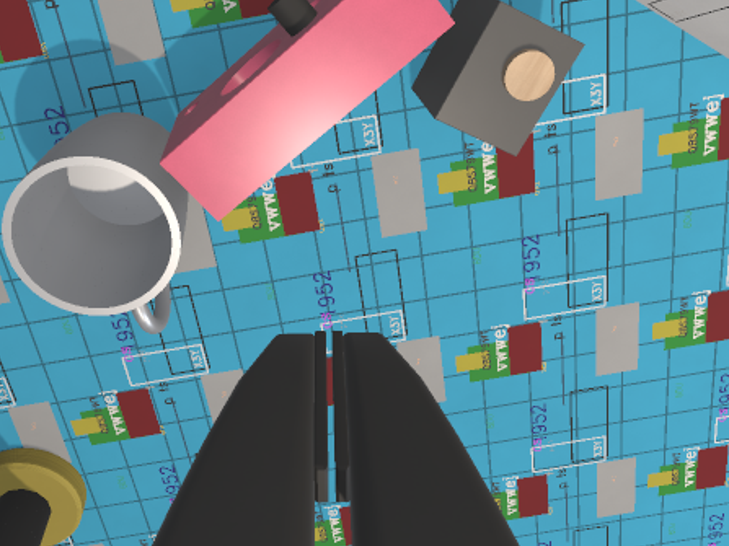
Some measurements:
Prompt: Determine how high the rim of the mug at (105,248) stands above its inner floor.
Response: 0.10 m

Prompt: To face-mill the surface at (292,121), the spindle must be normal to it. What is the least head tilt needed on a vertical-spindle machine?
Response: 0 deg

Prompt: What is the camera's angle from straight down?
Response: 29 deg

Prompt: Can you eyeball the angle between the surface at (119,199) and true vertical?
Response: 90 deg

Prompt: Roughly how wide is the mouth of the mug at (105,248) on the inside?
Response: 0.08 m

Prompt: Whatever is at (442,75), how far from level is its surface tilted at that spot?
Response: 90 deg

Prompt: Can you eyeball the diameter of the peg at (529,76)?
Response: 0.03 m

